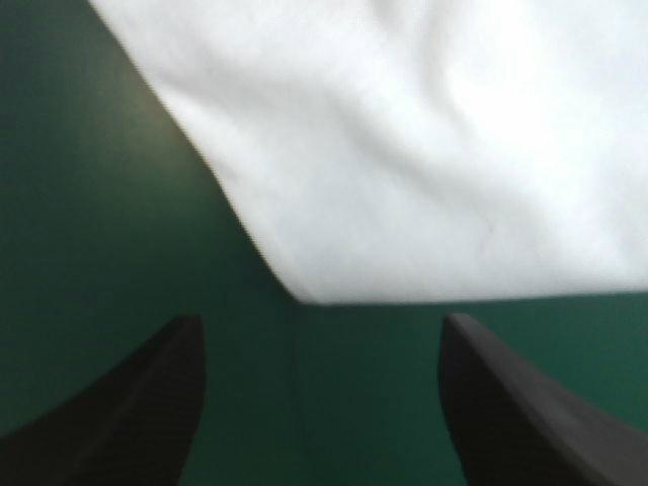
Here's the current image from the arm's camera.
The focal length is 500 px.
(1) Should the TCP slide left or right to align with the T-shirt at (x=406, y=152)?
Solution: Right for the T-shirt at (x=406, y=152).
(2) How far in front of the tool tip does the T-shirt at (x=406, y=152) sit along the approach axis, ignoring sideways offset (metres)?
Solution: That'd be 0.032 metres.
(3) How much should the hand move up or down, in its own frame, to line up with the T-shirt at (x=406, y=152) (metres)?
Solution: The gripper should go 0.041 metres up.
